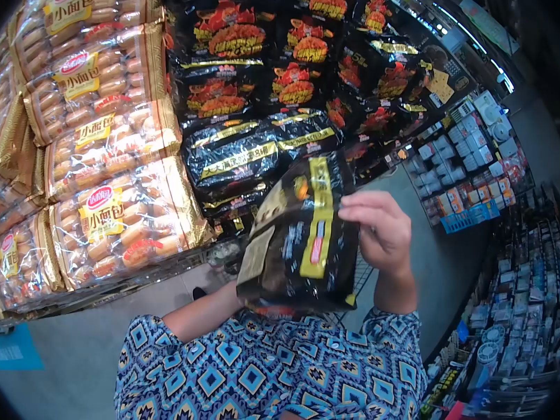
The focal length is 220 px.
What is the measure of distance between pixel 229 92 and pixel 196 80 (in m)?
0.09

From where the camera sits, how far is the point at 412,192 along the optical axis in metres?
2.39

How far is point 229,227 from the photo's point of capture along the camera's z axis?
65.6 centimetres

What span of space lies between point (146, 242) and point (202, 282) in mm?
1114

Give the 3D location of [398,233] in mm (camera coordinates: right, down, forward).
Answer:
(130, 26, 211)

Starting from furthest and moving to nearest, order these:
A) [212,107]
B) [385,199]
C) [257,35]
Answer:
[212,107], [257,35], [385,199]

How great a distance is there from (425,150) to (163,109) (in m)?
2.69

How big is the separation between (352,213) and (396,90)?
499 millimetres

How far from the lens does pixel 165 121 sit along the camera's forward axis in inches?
14.63

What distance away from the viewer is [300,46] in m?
0.40

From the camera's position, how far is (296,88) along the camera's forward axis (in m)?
0.51

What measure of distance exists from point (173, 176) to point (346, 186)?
12.61 inches

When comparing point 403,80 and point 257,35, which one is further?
point 403,80

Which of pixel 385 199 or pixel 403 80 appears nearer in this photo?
pixel 385 199

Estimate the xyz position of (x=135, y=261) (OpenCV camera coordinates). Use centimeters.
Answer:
(-27.2, 9.8, 33.2)

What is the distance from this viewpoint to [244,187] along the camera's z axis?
0.56 metres

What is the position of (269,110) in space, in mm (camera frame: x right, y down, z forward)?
(-26, -258, 518)

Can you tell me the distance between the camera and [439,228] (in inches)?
87.13

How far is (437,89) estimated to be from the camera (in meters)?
0.54

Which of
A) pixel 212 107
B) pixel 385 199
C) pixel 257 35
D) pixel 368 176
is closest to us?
pixel 385 199

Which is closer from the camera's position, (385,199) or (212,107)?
(385,199)

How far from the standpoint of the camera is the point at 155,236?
1.201 ft

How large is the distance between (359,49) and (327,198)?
41.6cm
